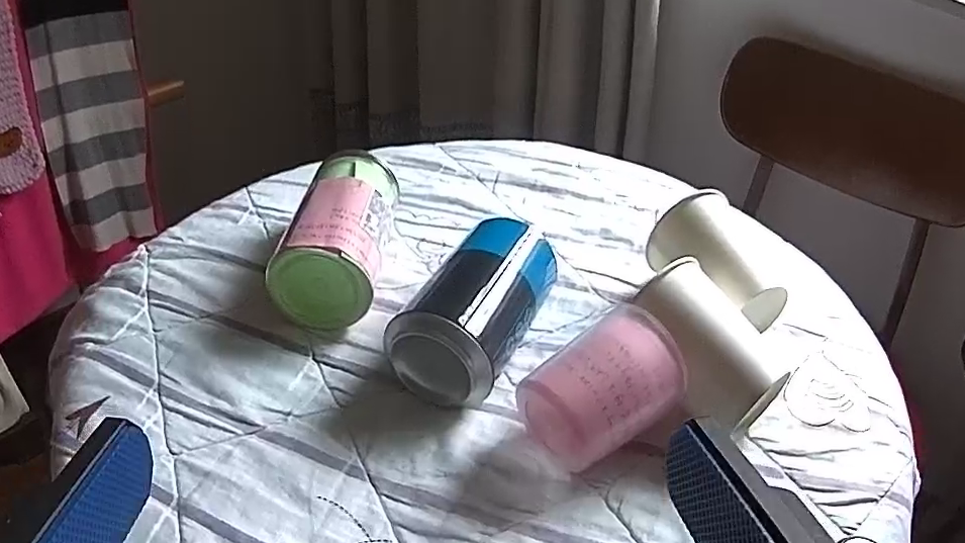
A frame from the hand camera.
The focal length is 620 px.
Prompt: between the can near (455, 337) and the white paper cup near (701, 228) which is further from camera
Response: The white paper cup

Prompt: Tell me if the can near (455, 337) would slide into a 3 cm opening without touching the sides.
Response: No

